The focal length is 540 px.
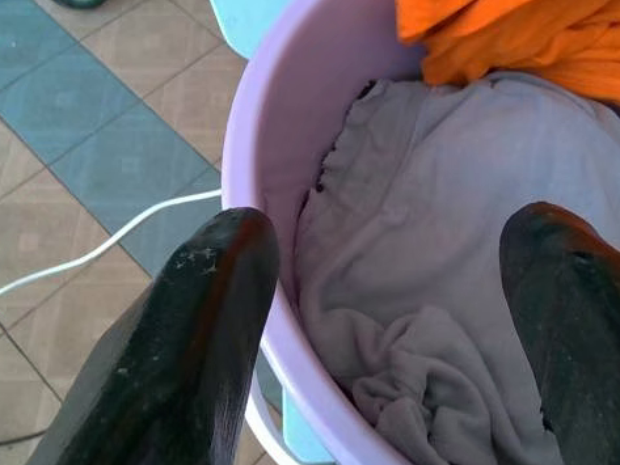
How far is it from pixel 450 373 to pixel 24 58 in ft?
3.329

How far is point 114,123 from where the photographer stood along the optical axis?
934mm

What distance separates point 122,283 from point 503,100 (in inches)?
26.87

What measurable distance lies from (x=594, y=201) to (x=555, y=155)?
1.27 inches

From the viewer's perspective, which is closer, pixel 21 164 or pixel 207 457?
pixel 207 457

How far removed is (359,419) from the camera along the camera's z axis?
182mm

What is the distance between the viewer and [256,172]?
21.7 centimetres

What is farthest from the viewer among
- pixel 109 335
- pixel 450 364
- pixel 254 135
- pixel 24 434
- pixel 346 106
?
pixel 24 434

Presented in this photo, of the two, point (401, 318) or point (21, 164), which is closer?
point (401, 318)

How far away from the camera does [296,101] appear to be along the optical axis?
0.275 meters

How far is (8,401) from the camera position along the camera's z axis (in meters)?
0.776

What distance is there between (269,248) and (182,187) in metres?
0.815

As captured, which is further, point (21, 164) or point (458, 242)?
point (21, 164)

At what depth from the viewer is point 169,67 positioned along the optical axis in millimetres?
974

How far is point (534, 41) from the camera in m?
0.282

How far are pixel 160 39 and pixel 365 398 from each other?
920 millimetres

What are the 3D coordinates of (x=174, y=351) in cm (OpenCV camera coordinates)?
(-1.5, 1.3, 6.3)

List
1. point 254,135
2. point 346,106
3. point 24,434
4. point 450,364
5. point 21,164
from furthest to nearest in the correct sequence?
point 21,164 > point 24,434 > point 346,106 > point 450,364 > point 254,135

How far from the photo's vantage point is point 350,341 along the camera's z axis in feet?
0.883

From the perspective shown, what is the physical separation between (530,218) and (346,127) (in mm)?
245

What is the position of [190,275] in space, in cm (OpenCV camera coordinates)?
(-1.6, 0.6, 7.3)

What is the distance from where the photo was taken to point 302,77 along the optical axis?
10.70 inches

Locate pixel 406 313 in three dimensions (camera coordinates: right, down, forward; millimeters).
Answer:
(50, 42, 274)
